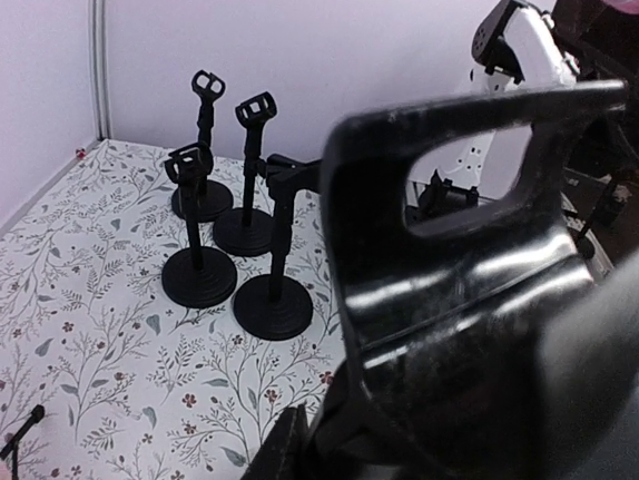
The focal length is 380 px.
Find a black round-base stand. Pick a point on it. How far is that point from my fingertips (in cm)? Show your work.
Where the fingertips would meet: at (353, 422), depth ≈ 9.4 cm
Black round-base stand: at (281, 319), depth ≈ 48.7 cm
Forward = object depth - fingertip depth = 48.7 - 9.4 = 39.3 cm
Right of the fingertips ≈ -9.5 cm
Down from the fingertips ≈ 6.6 cm
Straight-line distance = √(forward² + right² + down²) = √(39.3² + (-9.5)² + 6.6²) = 41.0 cm
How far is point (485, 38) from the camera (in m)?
0.453
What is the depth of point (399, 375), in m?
0.063
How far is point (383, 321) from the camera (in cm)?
6.6
